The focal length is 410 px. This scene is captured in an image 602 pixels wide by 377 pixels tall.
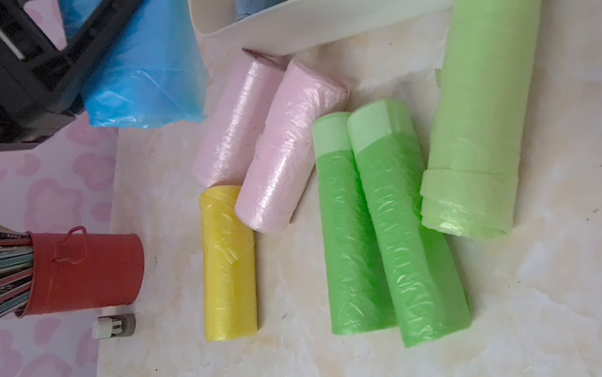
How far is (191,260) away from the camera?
520 mm

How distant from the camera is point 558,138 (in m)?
0.211

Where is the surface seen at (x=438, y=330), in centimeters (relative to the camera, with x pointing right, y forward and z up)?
(7.8, 22.1, -7.5)

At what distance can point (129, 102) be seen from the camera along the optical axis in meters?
0.195

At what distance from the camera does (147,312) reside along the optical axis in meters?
0.593

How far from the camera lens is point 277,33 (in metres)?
0.346

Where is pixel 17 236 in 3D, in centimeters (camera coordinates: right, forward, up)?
(-31.4, 55.4, -5.0)

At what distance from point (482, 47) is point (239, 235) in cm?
27.0

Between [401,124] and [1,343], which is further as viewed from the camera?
[1,343]

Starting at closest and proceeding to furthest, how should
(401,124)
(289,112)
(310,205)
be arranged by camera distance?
(401,124), (289,112), (310,205)

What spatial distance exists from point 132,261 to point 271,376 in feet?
0.976

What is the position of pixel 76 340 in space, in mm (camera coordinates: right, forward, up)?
(-348, 765, -228)

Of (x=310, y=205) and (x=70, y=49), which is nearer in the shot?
(x=70, y=49)

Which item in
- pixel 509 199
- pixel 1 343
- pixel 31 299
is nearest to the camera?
pixel 509 199

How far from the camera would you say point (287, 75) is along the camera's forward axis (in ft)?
1.093

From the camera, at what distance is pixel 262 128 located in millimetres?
383

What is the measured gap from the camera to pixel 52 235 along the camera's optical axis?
570 mm

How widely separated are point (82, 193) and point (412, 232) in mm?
687

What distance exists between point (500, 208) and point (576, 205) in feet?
0.147

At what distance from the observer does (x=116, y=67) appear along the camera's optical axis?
194 millimetres

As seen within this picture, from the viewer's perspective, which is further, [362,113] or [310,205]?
[310,205]

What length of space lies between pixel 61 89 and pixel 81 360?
70.8 cm

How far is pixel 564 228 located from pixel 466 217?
59mm
